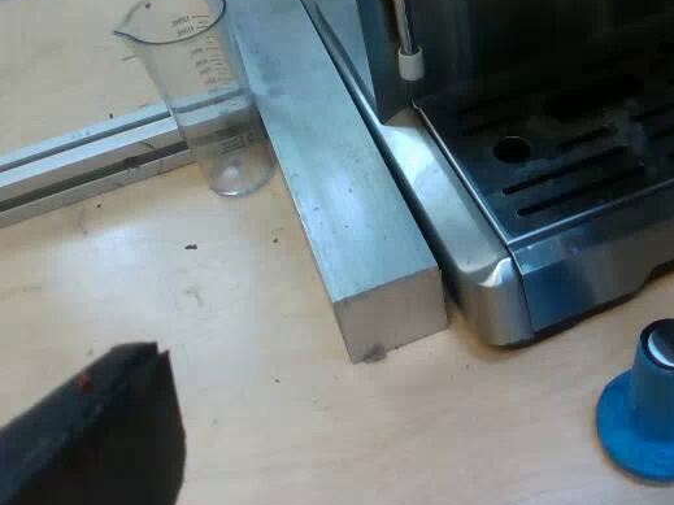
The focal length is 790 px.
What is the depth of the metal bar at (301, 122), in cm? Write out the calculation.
True size ≈ 5.0 cm
Opposite edges: (268, 135), (353, 103)
Size in pixels = sqrt((353 - 268)^2 + (135 - 103)^2) = 91 px
Depth = focal length * true size / size in pixels = 790 * 5.0 / 91 = 43.4 cm
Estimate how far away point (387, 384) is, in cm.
37.5
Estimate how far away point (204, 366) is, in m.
0.395
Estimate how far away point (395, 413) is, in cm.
36.4
